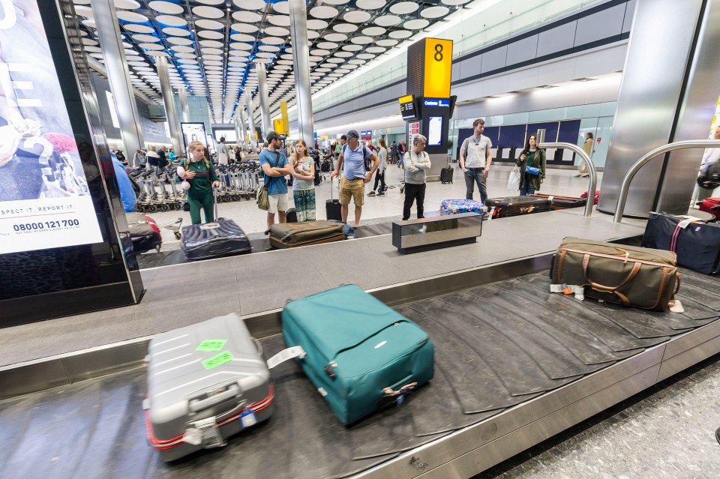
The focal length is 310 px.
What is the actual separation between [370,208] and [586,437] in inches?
254

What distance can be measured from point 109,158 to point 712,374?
435 cm

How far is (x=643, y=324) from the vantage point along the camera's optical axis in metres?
2.04

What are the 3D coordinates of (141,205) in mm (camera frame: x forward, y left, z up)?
(8016, 5589, 882)

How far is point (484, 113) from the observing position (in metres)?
18.8

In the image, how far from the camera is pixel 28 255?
1.87 meters

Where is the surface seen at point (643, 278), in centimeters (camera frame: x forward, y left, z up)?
(213, -192, -26)

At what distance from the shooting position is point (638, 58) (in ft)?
13.1

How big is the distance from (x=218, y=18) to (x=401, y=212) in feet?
42.9

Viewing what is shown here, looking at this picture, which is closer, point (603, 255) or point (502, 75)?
point (603, 255)

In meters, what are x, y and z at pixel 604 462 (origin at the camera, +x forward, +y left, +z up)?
(1.56, -1.22, -1.11)

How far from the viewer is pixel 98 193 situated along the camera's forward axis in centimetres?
194

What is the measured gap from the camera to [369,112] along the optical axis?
28062 mm

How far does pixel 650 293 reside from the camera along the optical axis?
2.13 metres

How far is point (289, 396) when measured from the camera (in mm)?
1510

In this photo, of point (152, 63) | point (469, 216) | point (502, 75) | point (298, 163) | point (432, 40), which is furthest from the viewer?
point (152, 63)

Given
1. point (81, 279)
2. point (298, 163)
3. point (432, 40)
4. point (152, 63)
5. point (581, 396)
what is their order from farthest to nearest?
point (152, 63)
point (432, 40)
point (298, 163)
point (81, 279)
point (581, 396)

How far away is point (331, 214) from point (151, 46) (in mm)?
18855

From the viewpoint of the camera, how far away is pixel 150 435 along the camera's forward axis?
1142 millimetres

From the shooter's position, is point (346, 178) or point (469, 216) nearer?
point (469, 216)

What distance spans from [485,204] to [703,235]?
2558mm

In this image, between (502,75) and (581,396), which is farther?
(502,75)

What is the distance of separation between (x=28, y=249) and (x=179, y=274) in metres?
0.94
